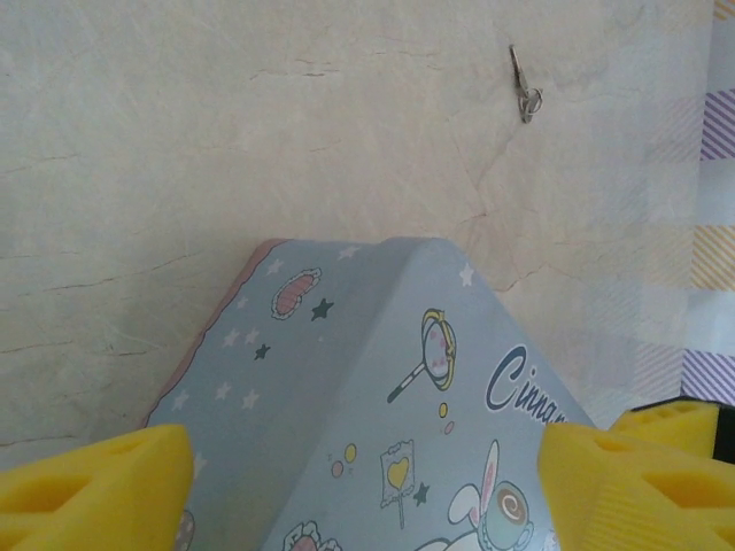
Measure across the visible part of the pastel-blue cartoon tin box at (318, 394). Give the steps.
Physical size ≈ 12.9 cm
Endpoints: (161, 394), (570, 394)
Size in the image = 570 - 161 = 409 px
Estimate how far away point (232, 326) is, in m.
0.14
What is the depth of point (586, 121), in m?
0.33
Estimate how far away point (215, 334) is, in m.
0.14
